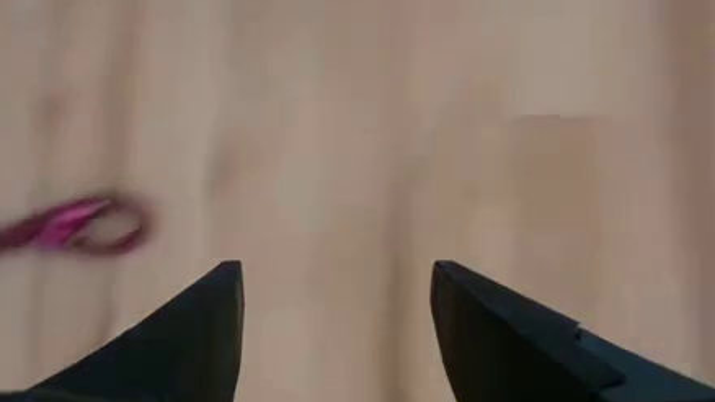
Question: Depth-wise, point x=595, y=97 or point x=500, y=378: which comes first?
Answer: point x=500, y=378

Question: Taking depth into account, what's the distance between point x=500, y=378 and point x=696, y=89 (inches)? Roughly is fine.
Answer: about 9 inches

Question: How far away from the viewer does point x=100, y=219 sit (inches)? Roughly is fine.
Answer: about 10 inches

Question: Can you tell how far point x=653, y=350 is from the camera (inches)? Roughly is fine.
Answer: about 10 inches

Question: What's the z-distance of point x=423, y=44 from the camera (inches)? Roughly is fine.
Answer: about 10 inches

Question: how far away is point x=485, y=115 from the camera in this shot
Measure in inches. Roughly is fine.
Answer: about 10 inches

